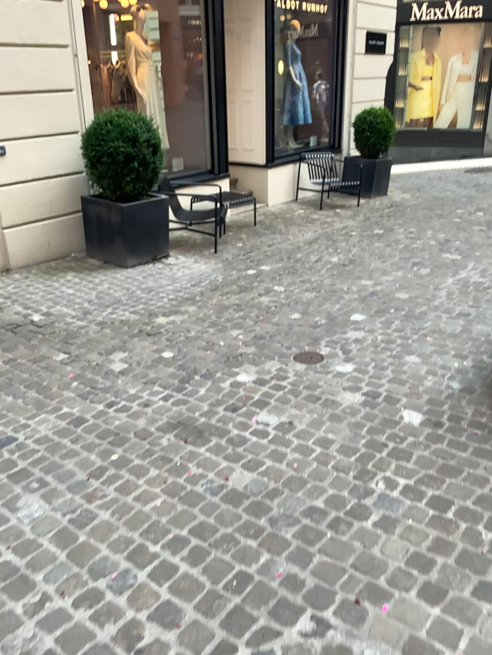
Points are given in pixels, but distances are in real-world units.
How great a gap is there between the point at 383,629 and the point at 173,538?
2.48 feet

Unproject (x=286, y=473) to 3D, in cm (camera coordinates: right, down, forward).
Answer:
(16, 59, 233)

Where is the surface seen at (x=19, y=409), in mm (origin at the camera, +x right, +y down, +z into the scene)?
(-1156, 418, 2949)

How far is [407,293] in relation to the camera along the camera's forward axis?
4379 mm

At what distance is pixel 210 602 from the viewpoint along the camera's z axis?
173 centimetres

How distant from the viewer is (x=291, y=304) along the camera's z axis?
169 inches

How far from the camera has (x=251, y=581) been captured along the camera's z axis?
1796 mm

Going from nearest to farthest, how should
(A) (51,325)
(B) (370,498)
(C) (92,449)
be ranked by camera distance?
(B) (370,498) < (C) (92,449) < (A) (51,325)

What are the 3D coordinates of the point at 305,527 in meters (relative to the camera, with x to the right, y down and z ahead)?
(0.21, 0.70, 2.02)

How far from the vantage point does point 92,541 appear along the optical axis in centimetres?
201

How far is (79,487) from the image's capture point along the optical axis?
2306mm

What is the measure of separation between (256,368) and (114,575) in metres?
1.59

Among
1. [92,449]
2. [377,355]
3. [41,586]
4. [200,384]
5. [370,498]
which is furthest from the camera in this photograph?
[377,355]

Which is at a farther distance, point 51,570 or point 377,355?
point 377,355

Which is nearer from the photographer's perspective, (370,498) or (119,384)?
(370,498)

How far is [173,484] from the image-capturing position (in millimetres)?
2293

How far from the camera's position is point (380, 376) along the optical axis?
121 inches

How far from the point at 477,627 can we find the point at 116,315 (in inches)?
128

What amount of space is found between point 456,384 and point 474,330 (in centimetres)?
81

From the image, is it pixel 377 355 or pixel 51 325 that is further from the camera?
pixel 51 325

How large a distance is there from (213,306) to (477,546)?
2796 millimetres

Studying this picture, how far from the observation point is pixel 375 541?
194 centimetres

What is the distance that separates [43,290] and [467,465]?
12.5 feet
